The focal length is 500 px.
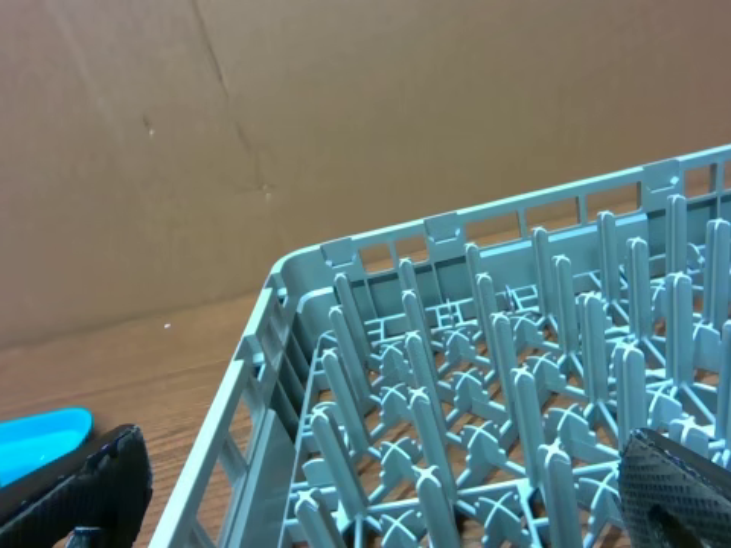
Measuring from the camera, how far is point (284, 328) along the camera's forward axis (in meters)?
0.399

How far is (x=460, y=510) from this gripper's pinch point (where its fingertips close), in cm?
21.0

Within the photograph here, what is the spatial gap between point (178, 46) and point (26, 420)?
403 millimetres

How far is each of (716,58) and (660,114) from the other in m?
0.074

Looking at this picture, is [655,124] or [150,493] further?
[655,124]

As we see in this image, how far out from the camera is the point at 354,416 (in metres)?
0.330

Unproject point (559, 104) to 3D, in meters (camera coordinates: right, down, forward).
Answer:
(0.214, -0.187, 0.533)

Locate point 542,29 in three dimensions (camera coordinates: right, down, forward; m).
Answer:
(0.184, -0.253, 0.502)

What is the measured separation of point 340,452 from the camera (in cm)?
27.1

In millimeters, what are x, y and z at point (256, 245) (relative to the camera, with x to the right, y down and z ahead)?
(-135, -35, 623)

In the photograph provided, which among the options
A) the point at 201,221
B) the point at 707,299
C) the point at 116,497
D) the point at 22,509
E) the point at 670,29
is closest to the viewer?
the point at 22,509

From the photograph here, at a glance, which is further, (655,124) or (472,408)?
(655,124)

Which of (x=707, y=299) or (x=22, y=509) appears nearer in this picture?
(x=22, y=509)

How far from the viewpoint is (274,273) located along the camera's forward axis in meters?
0.420

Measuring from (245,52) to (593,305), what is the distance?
1.412 feet

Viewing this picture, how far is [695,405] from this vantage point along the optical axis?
288 mm

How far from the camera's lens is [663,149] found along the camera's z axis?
0.549 m

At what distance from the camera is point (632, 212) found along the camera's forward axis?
41.4 cm

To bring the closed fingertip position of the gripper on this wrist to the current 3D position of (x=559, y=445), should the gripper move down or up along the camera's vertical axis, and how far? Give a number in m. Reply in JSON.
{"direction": "down", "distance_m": 0.068}

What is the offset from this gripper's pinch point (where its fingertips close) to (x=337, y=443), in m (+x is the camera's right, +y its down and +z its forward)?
(-0.018, 0.058, 0.174)

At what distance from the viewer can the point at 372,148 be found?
0.564m

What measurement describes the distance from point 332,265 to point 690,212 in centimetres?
31.3

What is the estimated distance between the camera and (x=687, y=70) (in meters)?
0.512

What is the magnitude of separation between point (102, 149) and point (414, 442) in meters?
0.492

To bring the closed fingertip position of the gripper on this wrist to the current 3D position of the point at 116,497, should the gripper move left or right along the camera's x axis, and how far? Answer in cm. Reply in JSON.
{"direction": "left", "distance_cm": 4.6}

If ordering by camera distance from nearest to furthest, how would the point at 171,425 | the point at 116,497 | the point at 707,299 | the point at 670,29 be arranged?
1. the point at 116,497
2. the point at 707,299
3. the point at 171,425
4. the point at 670,29

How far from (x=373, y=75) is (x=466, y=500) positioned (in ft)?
1.399
